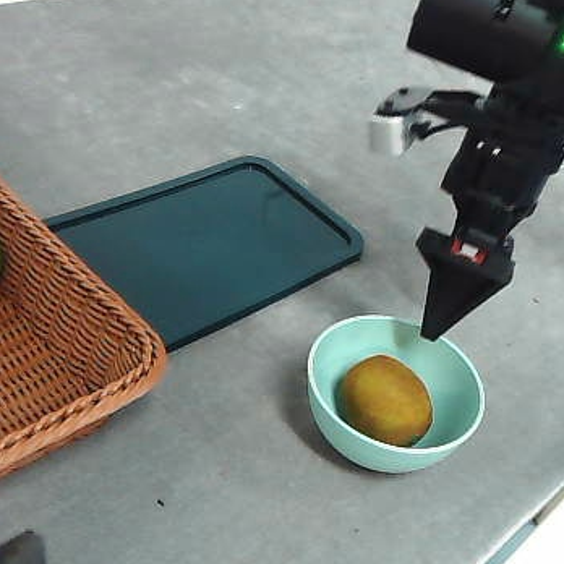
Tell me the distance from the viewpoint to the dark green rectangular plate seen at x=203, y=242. 61.4 cm
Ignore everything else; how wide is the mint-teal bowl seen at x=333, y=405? 11.9 cm
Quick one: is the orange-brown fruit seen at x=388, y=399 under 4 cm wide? No
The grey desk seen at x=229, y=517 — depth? 44.7 cm
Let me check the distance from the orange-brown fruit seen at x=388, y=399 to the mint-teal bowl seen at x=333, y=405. 4.7 cm
